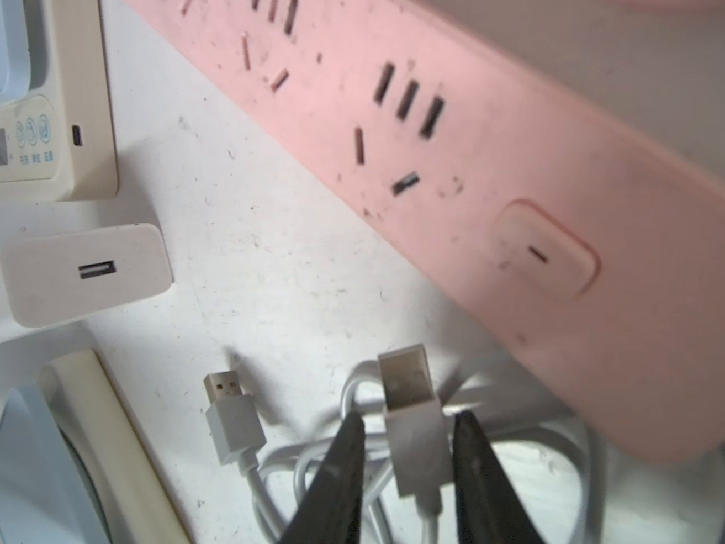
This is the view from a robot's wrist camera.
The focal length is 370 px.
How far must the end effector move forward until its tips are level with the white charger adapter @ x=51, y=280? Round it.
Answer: 0.05m.
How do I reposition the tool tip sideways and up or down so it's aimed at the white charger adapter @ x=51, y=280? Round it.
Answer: Left 0.13m, up 0.01m.
